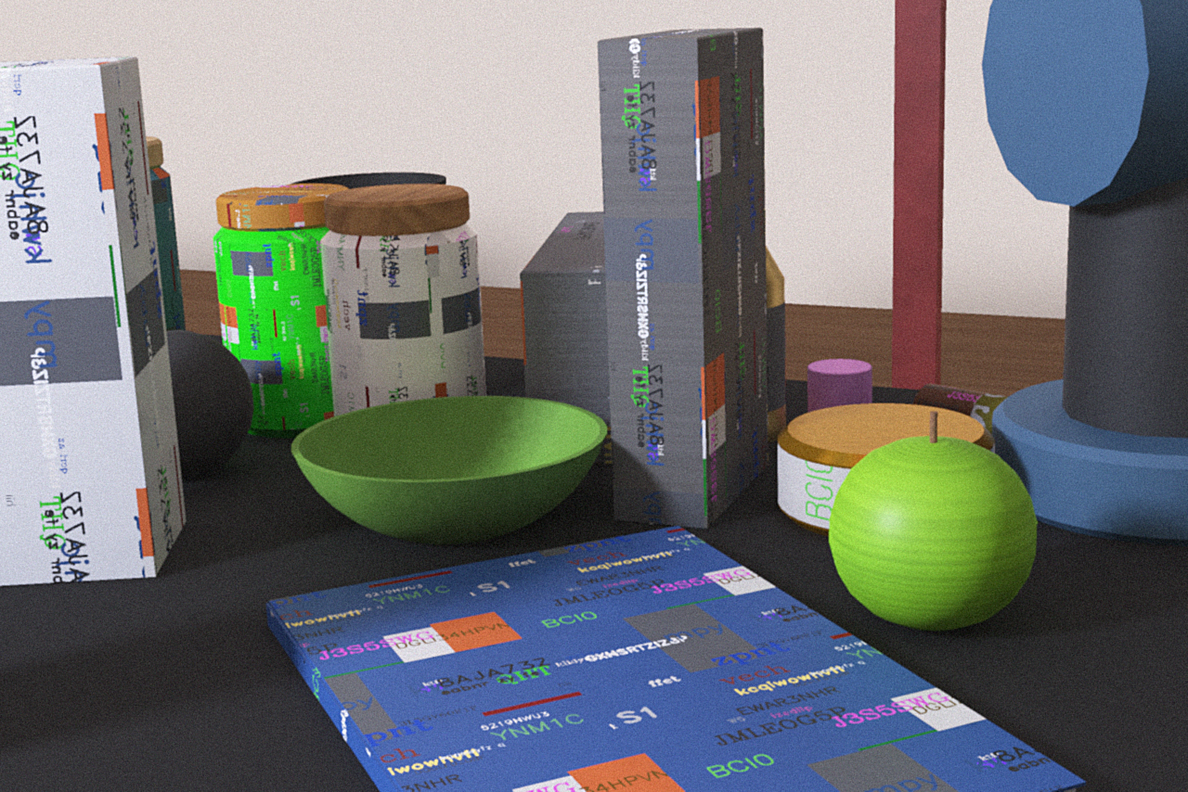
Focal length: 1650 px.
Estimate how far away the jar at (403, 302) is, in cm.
75.6
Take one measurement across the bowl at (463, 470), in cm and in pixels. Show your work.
Physical size ~ 11.0 cm
Edge pixels: (301, 470), (588, 470)
Size in the image = 588 - 301 = 287 px
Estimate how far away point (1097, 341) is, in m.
0.637
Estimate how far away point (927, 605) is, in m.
0.520
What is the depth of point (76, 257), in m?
0.588
